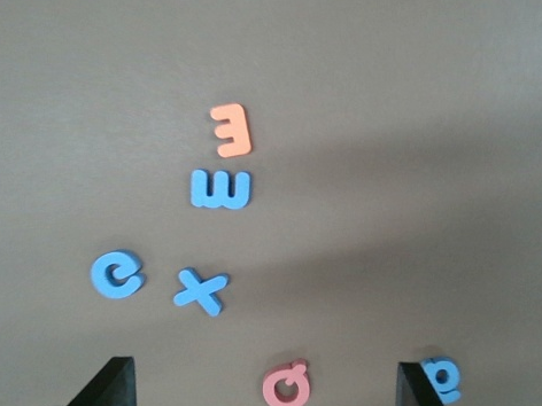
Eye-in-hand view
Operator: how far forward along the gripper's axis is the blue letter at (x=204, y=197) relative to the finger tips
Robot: 0.127 m
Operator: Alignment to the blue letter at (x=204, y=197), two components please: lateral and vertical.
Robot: left 0.047 m, up 0.062 m
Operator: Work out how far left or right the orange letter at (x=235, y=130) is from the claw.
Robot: left 0.026 m
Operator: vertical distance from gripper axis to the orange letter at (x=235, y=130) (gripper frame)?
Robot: up 0.105 m
